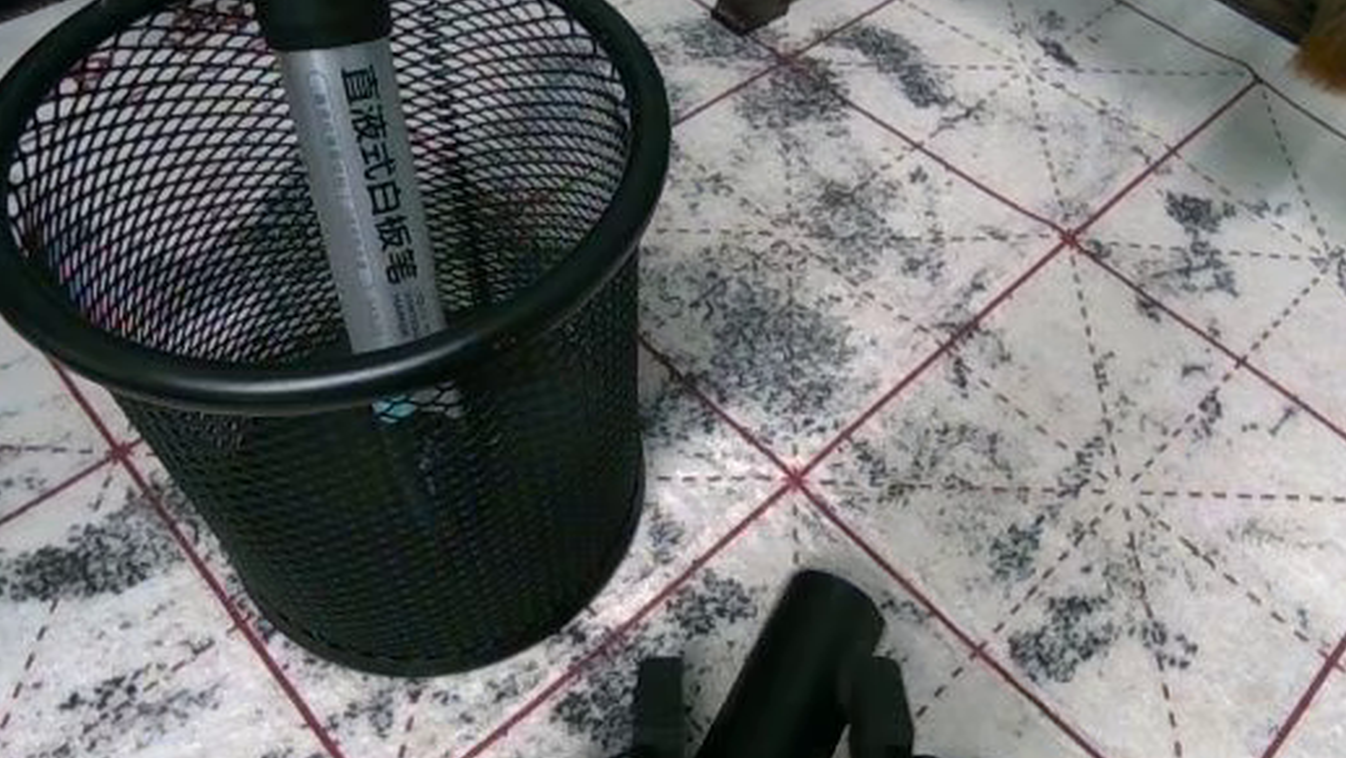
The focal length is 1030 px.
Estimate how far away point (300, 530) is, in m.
0.14
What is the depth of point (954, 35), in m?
0.31
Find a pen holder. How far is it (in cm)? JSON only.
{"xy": [423, 501], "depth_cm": 14.0}
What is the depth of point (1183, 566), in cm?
20.7
